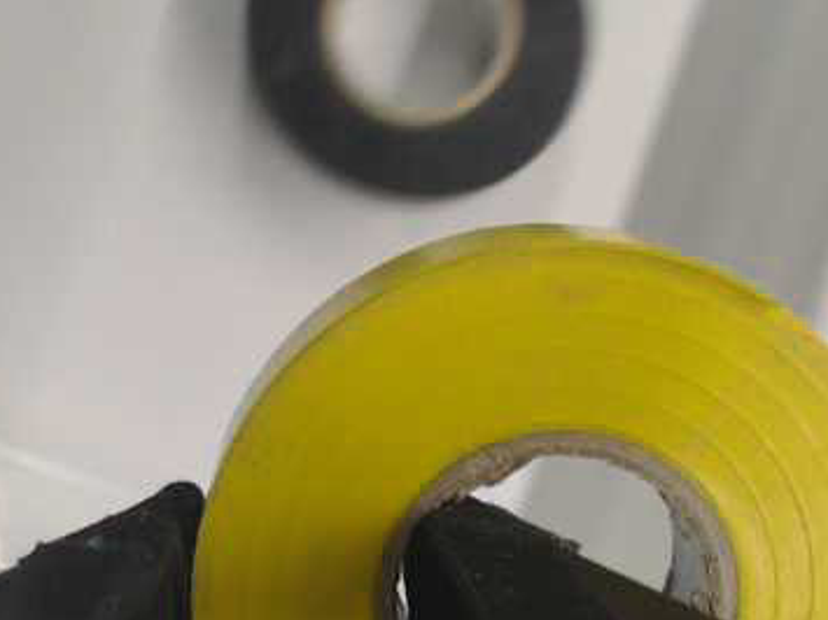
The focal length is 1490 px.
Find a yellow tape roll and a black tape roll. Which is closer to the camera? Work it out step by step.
Yellow tape roll: pixel (507, 334), depth ≈ 13.2 cm
Black tape roll: pixel (460, 152), depth ≈ 28.4 cm
Depths: 13.2 < 28.4
Closer: yellow tape roll
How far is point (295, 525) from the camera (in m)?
0.138
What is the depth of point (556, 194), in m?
0.304
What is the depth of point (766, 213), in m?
0.287
